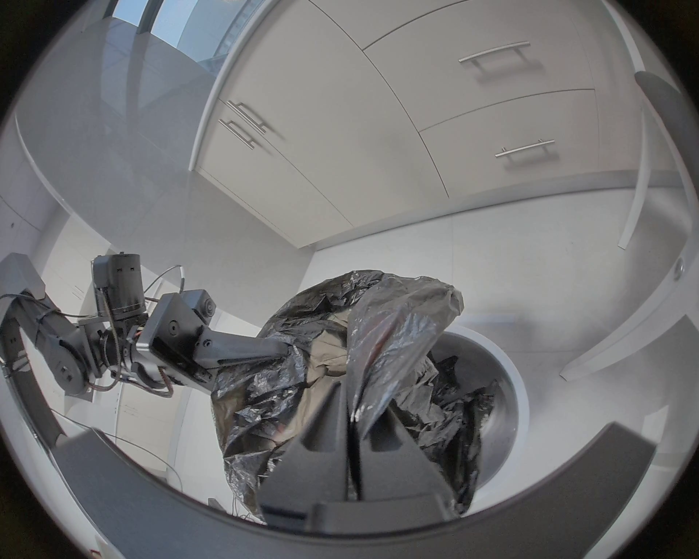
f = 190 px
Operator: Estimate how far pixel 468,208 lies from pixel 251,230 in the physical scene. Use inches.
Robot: 36.3 inches
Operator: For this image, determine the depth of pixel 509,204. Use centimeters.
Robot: 46.6 centimeters
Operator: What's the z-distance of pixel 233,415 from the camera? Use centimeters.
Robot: 10.7 centimeters
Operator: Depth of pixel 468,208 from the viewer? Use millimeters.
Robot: 557 millimeters
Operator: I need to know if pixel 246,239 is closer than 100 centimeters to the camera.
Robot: yep
